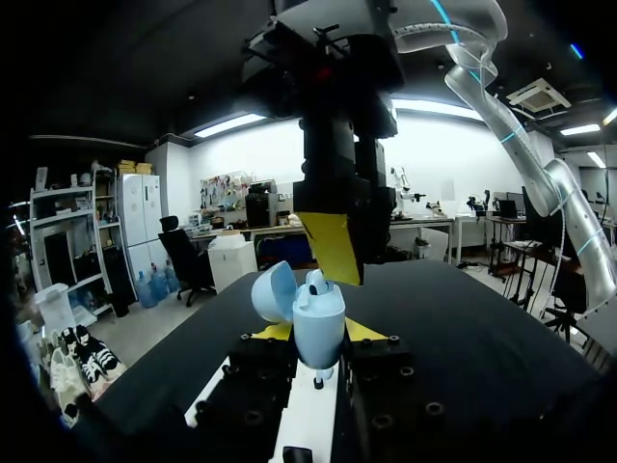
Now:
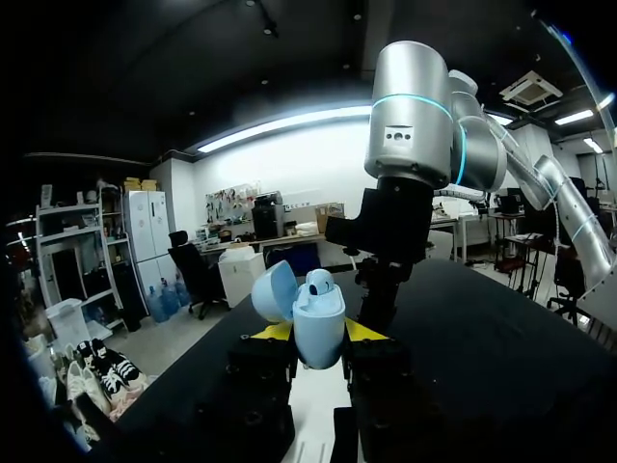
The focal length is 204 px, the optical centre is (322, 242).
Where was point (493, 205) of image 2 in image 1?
[491, 208]
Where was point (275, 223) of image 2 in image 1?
[268, 212]
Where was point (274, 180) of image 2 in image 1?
[269, 169]
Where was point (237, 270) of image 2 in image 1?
[226, 258]
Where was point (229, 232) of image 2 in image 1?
[222, 219]
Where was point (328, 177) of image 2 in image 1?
hidden
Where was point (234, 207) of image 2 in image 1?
[228, 194]
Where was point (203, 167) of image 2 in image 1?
[199, 152]
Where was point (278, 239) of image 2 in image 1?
[270, 228]
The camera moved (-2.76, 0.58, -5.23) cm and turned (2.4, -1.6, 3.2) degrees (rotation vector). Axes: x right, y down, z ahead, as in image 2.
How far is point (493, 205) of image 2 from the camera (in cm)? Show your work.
Same point in image 1: (491, 208)
Lens distortion: too large to triangulate
Depth by eye ~ 241.1 cm
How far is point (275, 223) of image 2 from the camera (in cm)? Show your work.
Same point in image 1: (268, 212)
Lens distortion: small
Corrected for the turn = (268, 212) rotated by (-2.4, 1.6, -3.2) degrees = (273, 224)
Parallax in x = 273 - 275 = -2 px, too small to triangulate
Depth by eye ~ 274.6 cm
